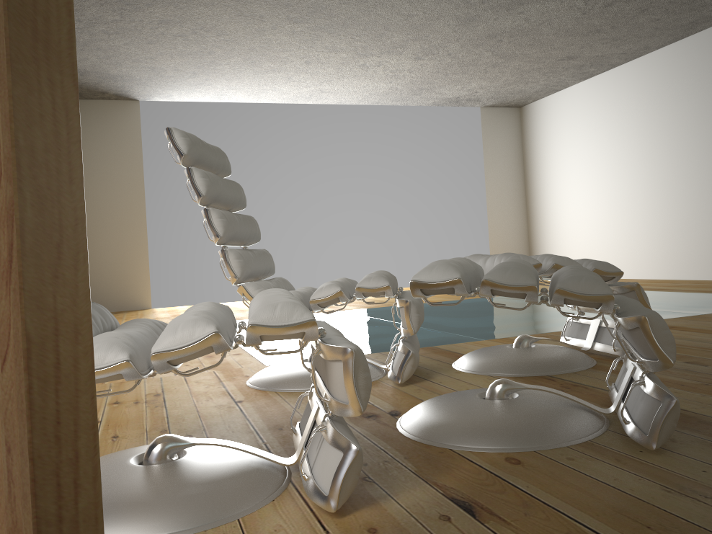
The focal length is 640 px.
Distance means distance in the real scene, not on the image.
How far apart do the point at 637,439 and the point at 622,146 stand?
665 centimetres

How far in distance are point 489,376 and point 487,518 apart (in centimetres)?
123

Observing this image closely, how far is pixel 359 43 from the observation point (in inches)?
233

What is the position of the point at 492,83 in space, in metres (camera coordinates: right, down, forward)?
(1.66, -2.23, 7.68)

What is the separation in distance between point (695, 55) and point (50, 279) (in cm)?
707

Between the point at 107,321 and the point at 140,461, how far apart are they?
32cm

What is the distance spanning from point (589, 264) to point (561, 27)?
427cm

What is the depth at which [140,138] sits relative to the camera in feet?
24.5

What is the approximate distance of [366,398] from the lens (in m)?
1.16

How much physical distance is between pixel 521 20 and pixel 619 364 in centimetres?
412

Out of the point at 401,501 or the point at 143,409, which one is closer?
the point at 401,501

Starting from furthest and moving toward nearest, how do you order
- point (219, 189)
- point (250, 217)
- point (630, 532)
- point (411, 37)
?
1. point (411, 37)
2. point (250, 217)
3. point (219, 189)
4. point (630, 532)

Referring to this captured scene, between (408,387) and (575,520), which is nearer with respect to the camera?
(575,520)

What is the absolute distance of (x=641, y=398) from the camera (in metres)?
1.45

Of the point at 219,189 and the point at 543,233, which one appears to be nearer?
the point at 219,189

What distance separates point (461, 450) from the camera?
4.86 ft

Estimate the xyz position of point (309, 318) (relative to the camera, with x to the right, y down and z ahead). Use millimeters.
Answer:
(-82, 90, 1132)

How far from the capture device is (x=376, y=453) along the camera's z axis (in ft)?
4.92

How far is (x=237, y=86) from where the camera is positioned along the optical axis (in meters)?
7.13

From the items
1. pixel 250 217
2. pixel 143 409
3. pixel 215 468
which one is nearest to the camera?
pixel 215 468

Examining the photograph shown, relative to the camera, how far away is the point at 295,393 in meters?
2.23

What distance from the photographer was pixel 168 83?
6.82m

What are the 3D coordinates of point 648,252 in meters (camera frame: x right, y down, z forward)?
(3.23, -0.16, 7.07)
